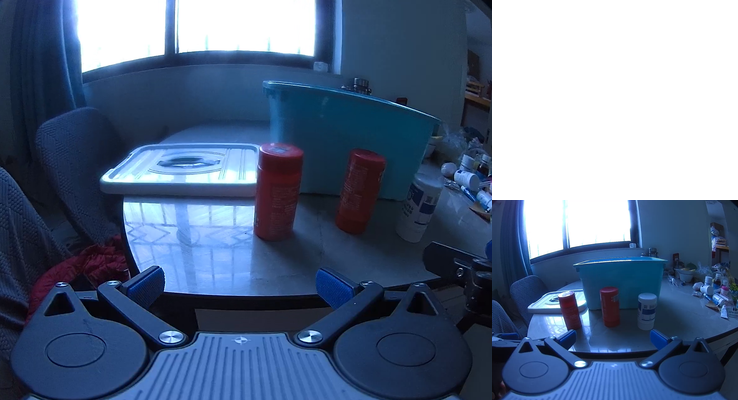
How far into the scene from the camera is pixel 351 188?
27.7cm

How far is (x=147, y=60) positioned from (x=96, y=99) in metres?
0.296

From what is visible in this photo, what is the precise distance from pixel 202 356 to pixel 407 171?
0.431 metres

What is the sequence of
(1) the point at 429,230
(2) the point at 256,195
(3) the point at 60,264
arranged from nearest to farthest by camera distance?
1. (2) the point at 256,195
2. (1) the point at 429,230
3. (3) the point at 60,264

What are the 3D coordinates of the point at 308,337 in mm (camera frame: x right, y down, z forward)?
(19, 40, 60)

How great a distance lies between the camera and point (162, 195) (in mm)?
375

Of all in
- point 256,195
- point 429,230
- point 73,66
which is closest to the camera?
point 256,195

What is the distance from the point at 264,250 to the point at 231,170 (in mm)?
205

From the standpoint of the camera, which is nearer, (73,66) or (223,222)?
(223,222)

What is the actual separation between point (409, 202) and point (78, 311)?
0.358m

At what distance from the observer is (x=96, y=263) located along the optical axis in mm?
538

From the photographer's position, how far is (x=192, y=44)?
934mm

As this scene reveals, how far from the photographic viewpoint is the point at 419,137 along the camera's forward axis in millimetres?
306

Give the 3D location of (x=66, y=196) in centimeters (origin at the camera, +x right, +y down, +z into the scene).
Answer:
(-56.1, -1.9, 58.4)

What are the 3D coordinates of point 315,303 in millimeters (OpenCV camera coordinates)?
(68, 100, 208)

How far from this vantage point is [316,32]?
0.865 m

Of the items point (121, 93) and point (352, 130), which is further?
point (121, 93)

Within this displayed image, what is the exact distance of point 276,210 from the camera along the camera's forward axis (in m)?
0.263

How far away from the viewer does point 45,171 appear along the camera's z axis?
0.534 metres

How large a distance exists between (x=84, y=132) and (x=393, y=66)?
4.304 feet

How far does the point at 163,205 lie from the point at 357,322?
1.071 feet

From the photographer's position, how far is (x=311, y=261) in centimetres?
25.3

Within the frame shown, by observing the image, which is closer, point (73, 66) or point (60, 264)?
point (60, 264)
